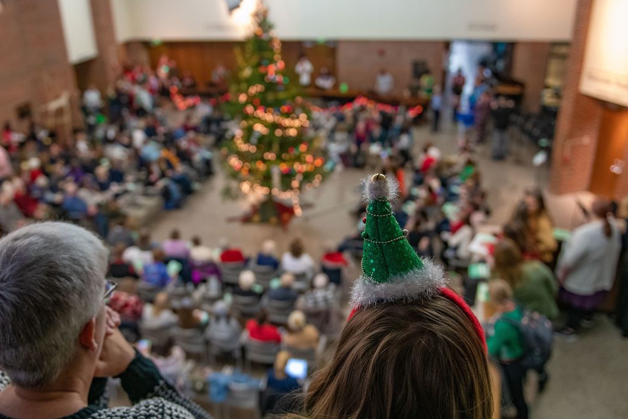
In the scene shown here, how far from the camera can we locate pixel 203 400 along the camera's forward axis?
5.56 meters

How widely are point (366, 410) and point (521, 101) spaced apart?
57.4 ft

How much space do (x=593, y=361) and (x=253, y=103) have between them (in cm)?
622

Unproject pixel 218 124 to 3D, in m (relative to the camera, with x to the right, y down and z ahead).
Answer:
(-2.70, -2.40, 15.68)

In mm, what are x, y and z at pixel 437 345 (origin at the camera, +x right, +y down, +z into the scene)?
(233, 258, 1051)

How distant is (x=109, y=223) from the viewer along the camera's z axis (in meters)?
9.69

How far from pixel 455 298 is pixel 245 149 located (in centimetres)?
864

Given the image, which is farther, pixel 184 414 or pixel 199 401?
pixel 199 401

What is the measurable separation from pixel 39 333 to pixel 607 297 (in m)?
6.78

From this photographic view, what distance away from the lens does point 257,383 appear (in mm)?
5482

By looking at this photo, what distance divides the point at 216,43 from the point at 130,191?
10806 millimetres

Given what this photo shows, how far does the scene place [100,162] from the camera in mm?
12002

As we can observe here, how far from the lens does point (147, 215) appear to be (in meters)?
10.7

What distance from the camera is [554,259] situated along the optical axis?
22.6 feet

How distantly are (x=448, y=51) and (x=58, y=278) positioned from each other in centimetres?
1857

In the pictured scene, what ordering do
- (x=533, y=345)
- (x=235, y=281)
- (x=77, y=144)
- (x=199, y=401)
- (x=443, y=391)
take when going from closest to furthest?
(x=443, y=391) → (x=533, y=345) → (x=199, y=401) → (x=235, y=281) → (x=77, y=144)

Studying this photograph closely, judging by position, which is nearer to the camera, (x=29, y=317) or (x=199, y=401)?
(x=29, y=317)

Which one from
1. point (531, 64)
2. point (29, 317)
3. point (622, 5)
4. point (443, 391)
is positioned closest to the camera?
point (443, 391)

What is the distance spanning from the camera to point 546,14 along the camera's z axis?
13669 mm

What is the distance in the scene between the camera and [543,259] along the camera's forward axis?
671 cm

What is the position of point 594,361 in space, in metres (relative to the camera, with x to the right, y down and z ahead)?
(3.04, 1.65, 6.06)

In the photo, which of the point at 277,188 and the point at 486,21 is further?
the point at 486,21

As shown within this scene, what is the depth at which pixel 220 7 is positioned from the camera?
16.6 m
